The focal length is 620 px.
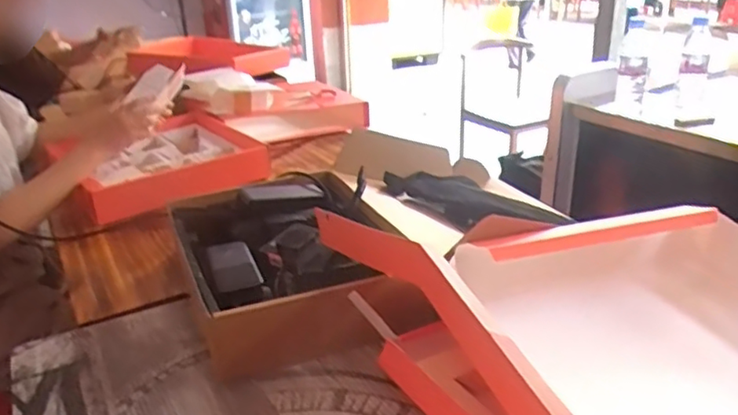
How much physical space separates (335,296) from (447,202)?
13.12 inches

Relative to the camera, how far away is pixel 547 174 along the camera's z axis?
1.472 m

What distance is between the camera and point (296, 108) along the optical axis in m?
1.610

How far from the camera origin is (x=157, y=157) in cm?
133.5

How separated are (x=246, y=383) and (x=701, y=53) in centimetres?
110.8

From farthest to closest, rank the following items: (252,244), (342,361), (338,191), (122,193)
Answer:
1. (122,193)
2. (338,191)
3. (252,244)
4. (342,361)

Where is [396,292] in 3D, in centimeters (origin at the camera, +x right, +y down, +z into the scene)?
(3.2, 9.7, 71.1)

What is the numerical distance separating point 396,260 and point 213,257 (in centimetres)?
23.7

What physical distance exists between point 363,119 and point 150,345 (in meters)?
0.983

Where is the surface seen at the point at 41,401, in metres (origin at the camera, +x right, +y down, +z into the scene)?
(-0.343, 0.202, 0.653)

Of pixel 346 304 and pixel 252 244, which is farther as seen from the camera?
pixel 252 244

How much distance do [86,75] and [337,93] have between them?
0.961 metres

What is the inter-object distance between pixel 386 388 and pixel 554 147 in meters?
0.971

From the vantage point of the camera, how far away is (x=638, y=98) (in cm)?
129.7

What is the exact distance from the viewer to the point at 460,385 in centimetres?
61.1

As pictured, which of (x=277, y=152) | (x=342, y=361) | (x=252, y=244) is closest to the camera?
(x=342, y=361)

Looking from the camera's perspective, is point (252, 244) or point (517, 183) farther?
point (517, 183)

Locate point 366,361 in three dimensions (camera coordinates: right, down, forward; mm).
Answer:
(-3, 169, 688)

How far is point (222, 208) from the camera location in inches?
37.12

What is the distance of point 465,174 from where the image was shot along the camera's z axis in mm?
1132

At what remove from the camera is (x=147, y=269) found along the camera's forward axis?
36.11 inches

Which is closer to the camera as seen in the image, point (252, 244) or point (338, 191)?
point (252, 244)

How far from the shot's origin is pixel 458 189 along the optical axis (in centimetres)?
99.2
